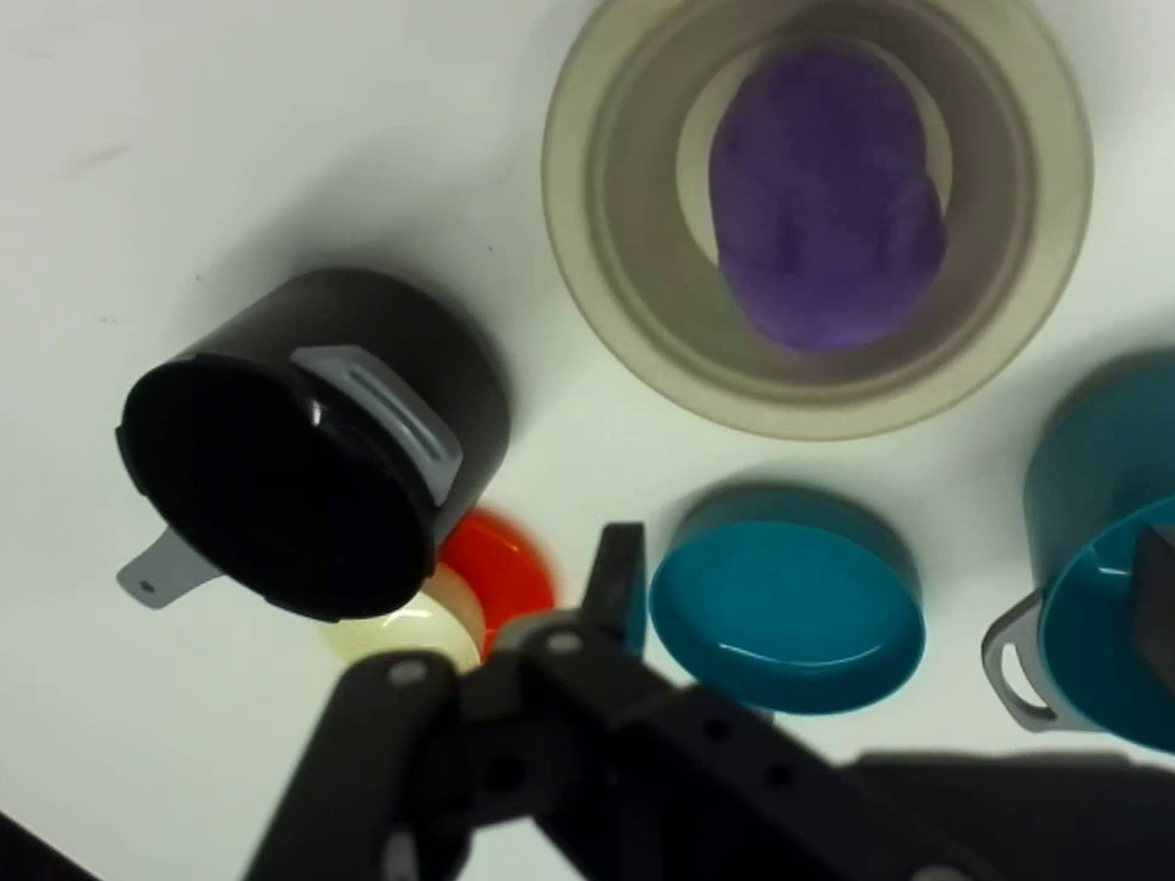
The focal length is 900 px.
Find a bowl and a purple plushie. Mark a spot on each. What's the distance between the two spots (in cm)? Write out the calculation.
Bowl: at (661, 59), depth ≈ 25.4 cm
Purple plushie: at (819, 185), depth ≈ 23.6 cm
Gap across the image ≈ 5.9 cm
Depth gap = 25.4 - 23.6 = 1.8 cm
Total distance = sqrt(gap across the image^2 + depth gap^2) = sqrt(5.9^2 + 1.8^2) = 6.2 cm
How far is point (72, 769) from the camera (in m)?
0.644
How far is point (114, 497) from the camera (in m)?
0.454
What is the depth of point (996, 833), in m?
0.086
